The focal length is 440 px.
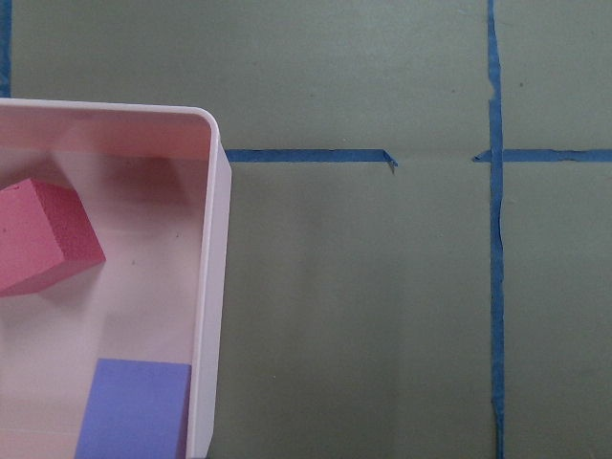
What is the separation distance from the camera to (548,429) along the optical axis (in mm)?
347

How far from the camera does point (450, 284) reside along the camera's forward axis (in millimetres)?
353

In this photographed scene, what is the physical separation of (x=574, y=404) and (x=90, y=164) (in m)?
0.43

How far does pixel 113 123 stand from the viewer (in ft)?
0.92

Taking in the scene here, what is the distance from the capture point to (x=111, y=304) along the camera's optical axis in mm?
349

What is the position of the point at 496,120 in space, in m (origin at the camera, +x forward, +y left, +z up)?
(0.358, -0.154, 0.087)

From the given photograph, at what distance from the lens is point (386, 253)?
1.161ft

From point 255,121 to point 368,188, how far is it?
106mm

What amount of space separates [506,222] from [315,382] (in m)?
0.20

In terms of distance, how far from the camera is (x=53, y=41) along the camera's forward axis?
0.36 m

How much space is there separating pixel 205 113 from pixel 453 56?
0.22 meters

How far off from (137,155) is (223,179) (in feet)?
0.32

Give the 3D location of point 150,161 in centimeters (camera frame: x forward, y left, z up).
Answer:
(35.5, 12.6, 5.4)

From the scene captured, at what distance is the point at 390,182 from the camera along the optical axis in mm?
356

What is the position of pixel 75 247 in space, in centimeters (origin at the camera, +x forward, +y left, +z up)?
(31.1, 16.3, -1.3)

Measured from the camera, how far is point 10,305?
1.145 feet

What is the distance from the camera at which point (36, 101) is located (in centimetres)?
25.5

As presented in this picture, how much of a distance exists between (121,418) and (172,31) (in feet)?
0.96
